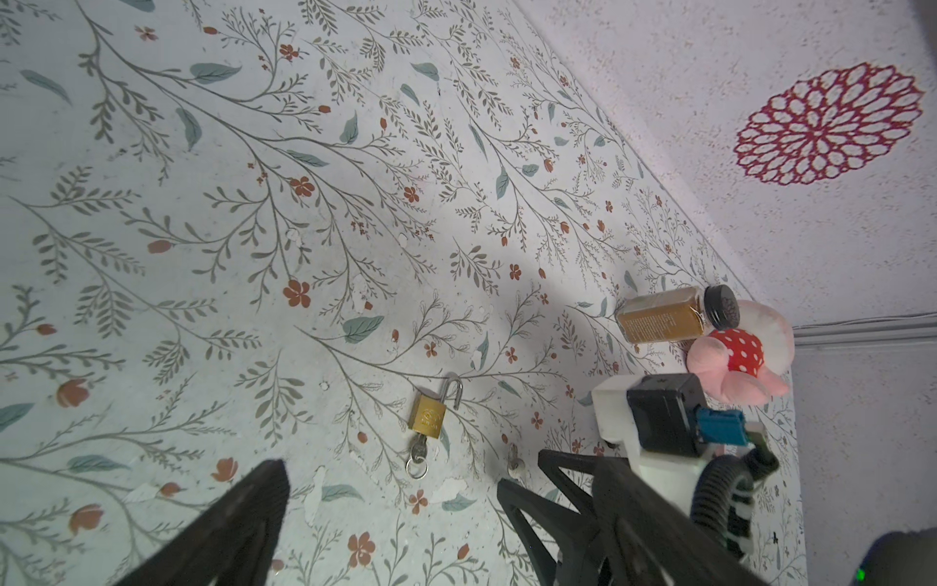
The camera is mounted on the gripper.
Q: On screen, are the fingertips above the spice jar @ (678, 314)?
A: No.
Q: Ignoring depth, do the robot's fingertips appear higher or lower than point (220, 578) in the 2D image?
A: Higher.
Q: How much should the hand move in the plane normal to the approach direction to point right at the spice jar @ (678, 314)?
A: Right 256 mm, then down 89 mm.
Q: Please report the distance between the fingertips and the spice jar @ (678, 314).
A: ~359 mm.
